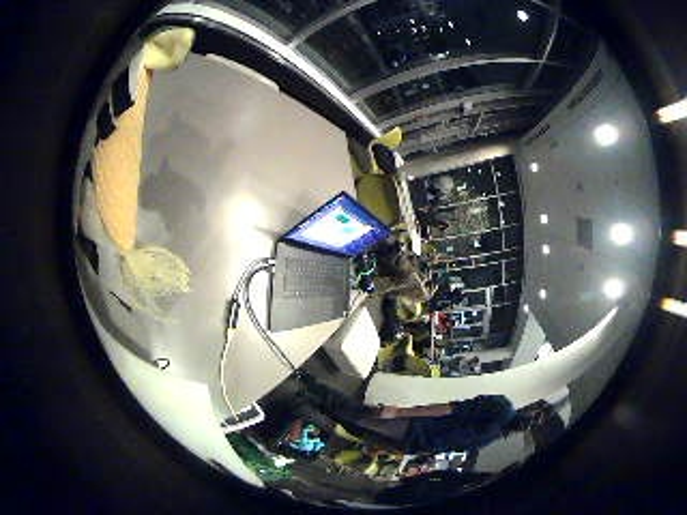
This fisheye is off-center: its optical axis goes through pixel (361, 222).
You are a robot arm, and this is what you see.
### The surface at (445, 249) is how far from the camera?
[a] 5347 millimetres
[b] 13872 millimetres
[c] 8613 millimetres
[a] 5347 millimetres

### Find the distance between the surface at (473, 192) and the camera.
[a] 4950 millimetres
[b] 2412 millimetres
[a] 4950 millimetres

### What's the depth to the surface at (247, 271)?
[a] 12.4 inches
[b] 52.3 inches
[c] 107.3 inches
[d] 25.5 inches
[a] 12.4 inches

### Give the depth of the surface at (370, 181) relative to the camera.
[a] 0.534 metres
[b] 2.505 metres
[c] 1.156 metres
[c] 1.156 metres

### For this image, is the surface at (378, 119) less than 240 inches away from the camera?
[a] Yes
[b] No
[a] Yes

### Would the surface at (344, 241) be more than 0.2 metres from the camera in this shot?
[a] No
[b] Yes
[b] Yes

